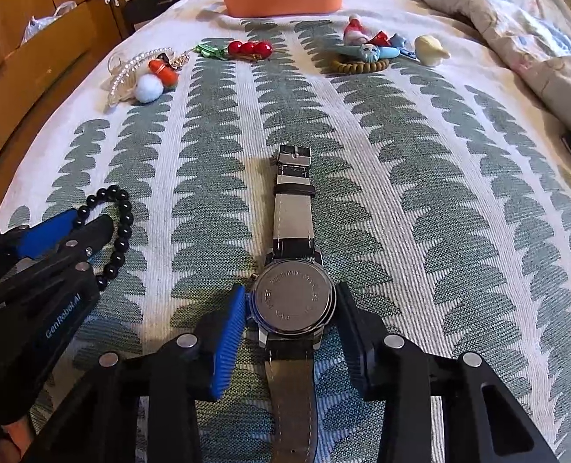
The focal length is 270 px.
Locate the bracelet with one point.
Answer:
[124, 222]

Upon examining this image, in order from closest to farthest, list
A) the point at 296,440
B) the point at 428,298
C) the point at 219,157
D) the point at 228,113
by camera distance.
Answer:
the point at 296,440, the point at 428,298, the point at 219,157, the point at 228,113

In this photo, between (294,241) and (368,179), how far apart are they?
0.054 metres

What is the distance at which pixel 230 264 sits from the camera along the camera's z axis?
0.135 meters

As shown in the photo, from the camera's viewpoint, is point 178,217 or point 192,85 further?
point 192,85

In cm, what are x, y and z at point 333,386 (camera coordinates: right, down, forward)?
(2.0, 6.6, 10.0)

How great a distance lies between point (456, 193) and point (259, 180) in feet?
0.378

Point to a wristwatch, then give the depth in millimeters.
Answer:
(294, 214), 138 millimeters

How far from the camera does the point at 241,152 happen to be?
6.77 inches

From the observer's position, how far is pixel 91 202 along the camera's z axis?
0.155 m

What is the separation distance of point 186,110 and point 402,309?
0.707 feet

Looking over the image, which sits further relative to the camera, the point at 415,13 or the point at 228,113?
the point at 415,13

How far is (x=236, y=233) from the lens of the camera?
0.471ft

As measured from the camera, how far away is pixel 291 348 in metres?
0.103

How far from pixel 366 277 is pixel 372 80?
16.2 centimetres

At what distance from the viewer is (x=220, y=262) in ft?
0.446

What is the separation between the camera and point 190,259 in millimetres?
137

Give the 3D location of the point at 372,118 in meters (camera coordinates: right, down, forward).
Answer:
(0.058, -0.076, 0.164)

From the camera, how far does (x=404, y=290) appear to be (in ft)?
0.377
